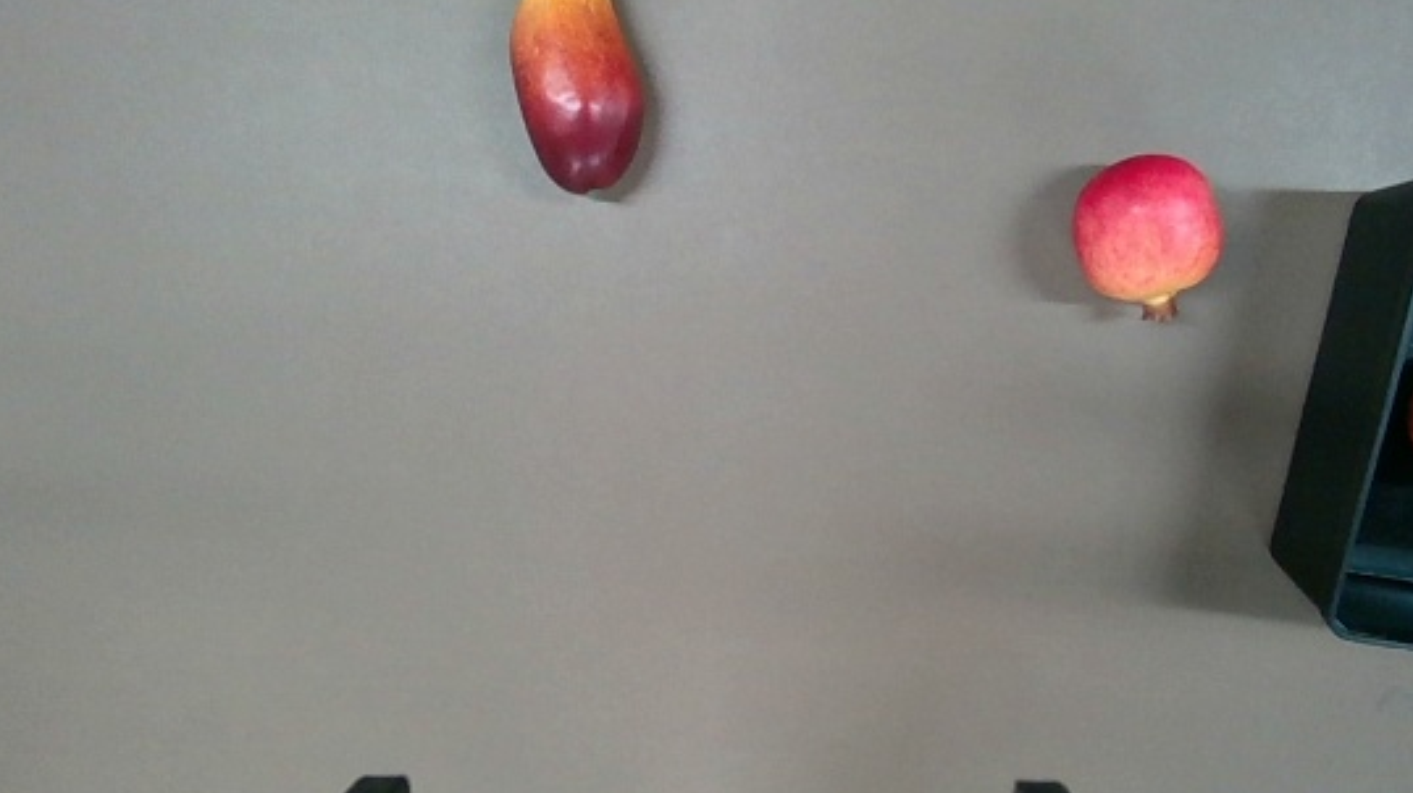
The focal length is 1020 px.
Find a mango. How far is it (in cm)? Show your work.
Pixel: (571, 56)
Endpoints: (518, 92), (634, 59)
Span in pixels = √((634 - 518)² + (92 - 59)²) = 121 px
True span ≈ 6.5 cm
Distance from the camera = focal length × true span / span in pixels = 1020 × 6.5 / 121 = 54.8 cm
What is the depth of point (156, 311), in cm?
63.3
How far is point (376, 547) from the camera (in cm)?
65.5
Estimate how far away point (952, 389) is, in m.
0.609
